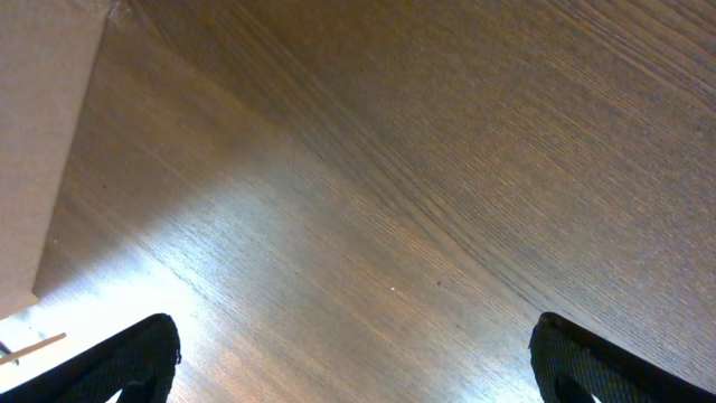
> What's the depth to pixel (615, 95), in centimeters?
22 cm
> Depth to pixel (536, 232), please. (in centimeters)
26 cm
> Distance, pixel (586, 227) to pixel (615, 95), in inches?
3 in
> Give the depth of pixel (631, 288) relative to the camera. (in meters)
0.25 m
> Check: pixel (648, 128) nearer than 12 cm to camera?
no
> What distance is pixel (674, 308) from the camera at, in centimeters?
25 cm
